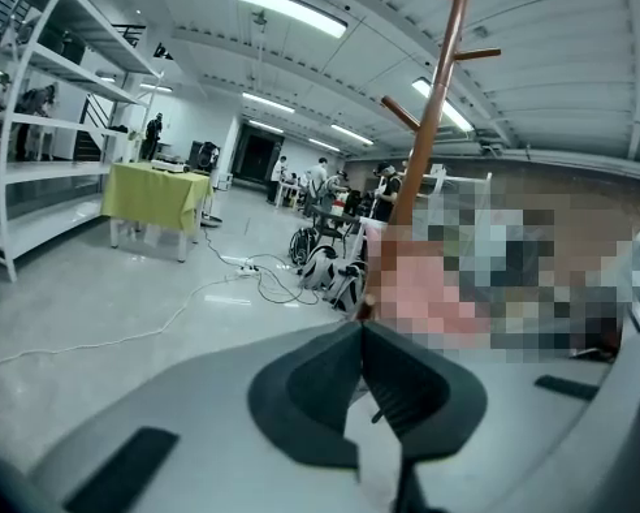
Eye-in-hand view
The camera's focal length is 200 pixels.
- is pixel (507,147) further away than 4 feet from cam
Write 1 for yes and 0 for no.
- 1
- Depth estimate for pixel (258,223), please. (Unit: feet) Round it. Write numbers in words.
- eleven feet
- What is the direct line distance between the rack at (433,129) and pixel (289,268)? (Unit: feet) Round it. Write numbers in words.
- seven feet
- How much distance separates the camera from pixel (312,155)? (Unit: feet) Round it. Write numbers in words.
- fifteen feet
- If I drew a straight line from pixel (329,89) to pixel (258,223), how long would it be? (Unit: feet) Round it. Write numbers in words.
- eight feet
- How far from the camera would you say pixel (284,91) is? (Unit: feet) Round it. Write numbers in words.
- eleven feet
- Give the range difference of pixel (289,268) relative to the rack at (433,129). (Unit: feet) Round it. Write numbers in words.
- six feet
